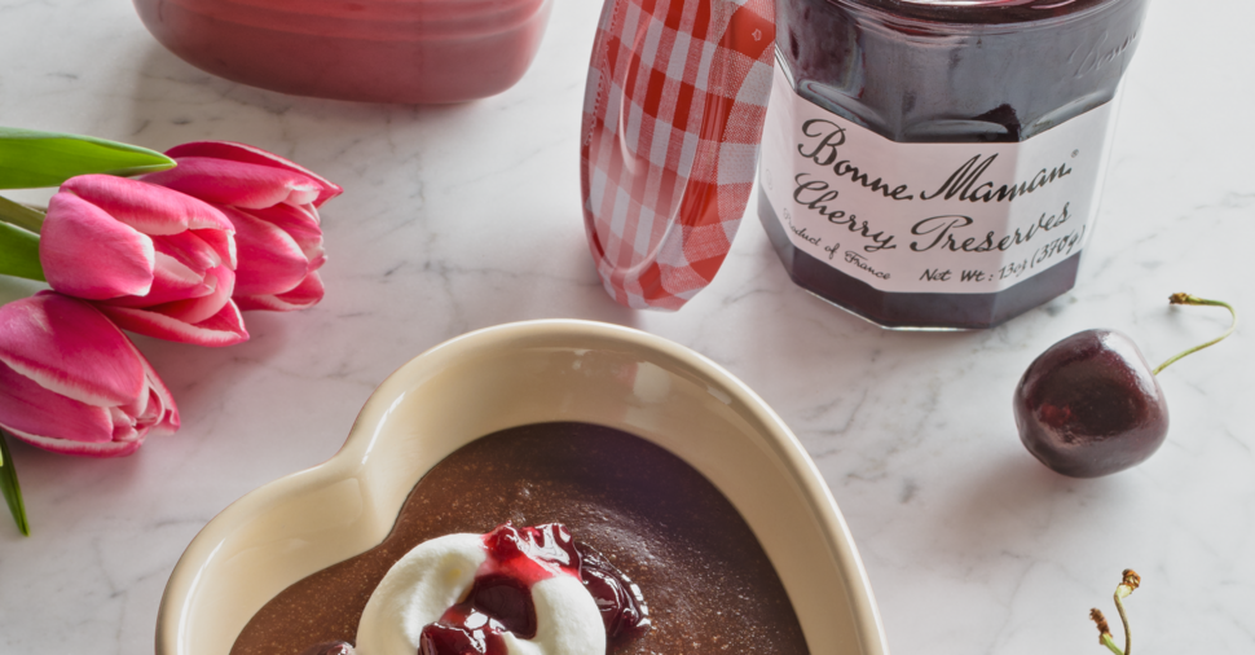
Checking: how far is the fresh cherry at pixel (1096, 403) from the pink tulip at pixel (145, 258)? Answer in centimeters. About 18.4 centimetres apart.
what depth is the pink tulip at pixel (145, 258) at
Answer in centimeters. Maybe 29.5 centimetres.
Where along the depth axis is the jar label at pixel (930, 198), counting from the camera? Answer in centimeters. It's 31.1 centimetres away.
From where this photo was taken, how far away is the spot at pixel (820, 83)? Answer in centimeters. The spot at pixel (820, 83) sits about 30.8 centimetres away.
